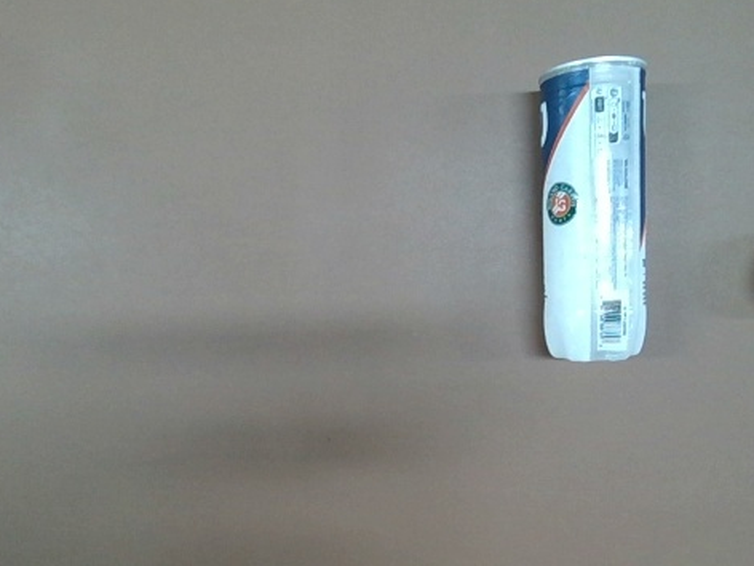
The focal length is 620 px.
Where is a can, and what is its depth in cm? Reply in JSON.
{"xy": [595, 96], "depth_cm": 41.9}
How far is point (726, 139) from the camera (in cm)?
48.5
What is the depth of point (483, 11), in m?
0.485
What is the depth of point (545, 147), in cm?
45.1
